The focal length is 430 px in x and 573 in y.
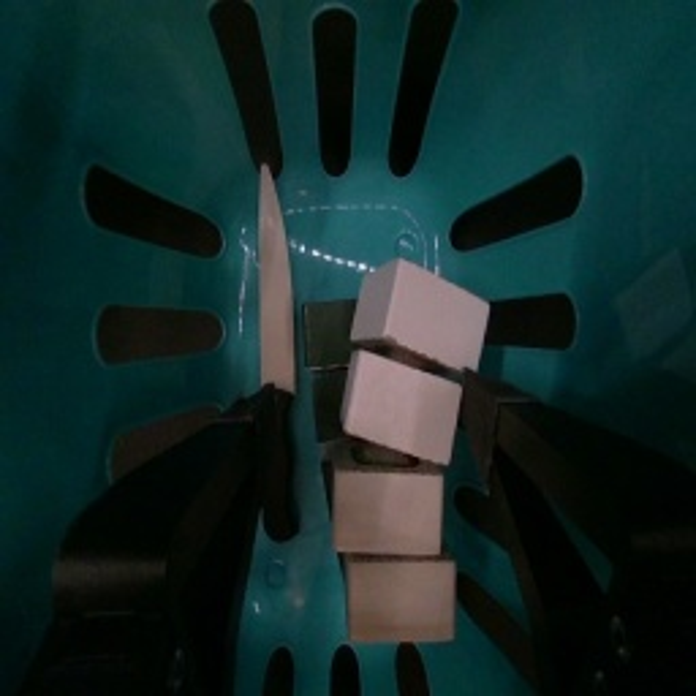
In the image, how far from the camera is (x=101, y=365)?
0.130m

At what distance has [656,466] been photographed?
8.2cm

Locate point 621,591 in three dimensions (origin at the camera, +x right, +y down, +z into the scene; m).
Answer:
(0.047, 0.032, 0.073)

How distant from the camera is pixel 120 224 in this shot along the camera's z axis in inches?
5.27

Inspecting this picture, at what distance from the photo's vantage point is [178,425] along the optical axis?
16.8cm

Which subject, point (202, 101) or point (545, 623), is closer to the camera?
point (545, 623)

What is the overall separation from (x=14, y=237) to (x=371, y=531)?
11.2 cm

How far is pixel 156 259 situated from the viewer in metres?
0.151

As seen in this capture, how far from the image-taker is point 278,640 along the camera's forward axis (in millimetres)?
201

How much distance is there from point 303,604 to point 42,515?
12.5 centimetres

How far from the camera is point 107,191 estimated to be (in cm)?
12.7

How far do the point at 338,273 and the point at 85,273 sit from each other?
103 mm

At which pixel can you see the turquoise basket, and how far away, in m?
(164, 110), 0.134 m

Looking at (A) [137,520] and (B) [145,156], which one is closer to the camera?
(A) [137,520]

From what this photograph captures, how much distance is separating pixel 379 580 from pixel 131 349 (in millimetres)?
99

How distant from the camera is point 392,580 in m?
0.133

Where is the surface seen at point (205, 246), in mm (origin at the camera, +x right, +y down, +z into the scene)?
(-61, -31, 178)

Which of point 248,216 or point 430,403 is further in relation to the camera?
point 248,216
